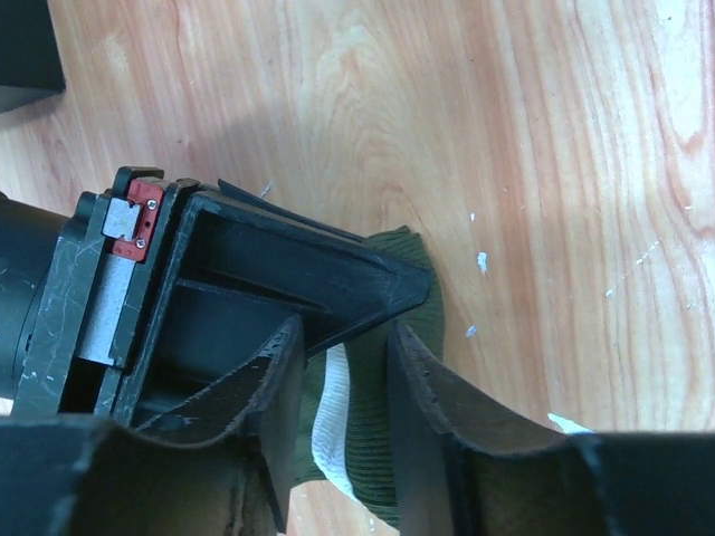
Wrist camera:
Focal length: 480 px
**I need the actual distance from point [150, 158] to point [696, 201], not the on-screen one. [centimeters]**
Around 22.4 centimeters, point to point.

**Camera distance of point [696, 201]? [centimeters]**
Roughly 13.4 centimeters from the viewpoint.

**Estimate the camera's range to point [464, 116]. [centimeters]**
16.0 centimeters from the camera.

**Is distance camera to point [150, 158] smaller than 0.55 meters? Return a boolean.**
True

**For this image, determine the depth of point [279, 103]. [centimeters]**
Depth: 19.3 centimeters.

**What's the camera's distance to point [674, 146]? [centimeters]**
Roughly 13.4 centimeters from the viewpoint.

